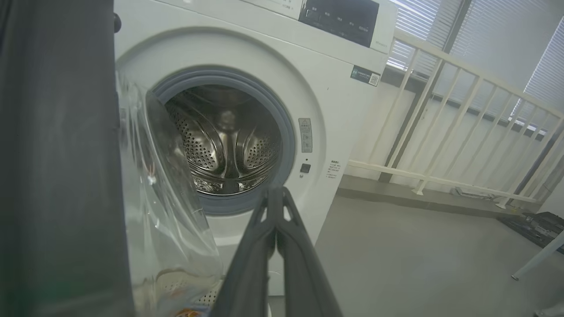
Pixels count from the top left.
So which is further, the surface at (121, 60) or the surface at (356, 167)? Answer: the surface at (356, 167)
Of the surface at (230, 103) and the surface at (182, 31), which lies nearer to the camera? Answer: the surface at (182, 31)
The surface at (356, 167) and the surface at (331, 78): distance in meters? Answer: 1.312 m
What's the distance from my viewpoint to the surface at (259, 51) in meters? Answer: 0.353 m
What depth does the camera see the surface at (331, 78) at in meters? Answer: 0.383 m
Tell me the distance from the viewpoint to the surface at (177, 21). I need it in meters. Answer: 0.307 m
